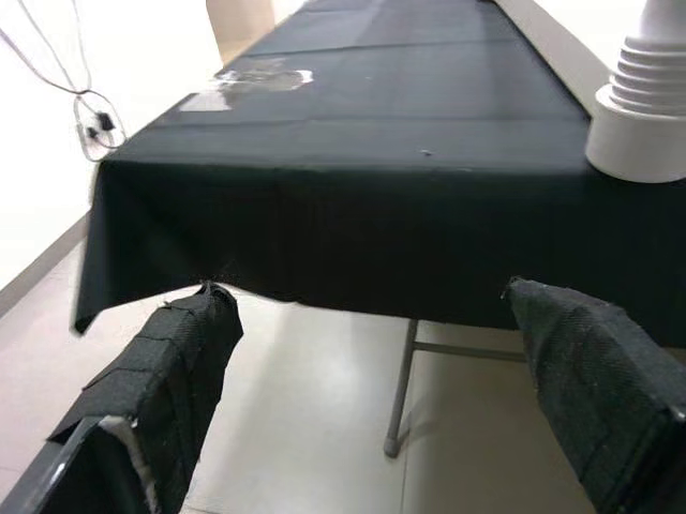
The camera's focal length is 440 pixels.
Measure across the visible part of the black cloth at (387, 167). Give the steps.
Real size ≈ 35.5 cm
Edge pixels: (105, 161), (600, 173)
Size in the image = √((600 - 105)² + (173 - 161)²) = 495 px
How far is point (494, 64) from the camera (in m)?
0.419
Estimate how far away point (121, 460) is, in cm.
6.1
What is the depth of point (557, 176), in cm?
25.9
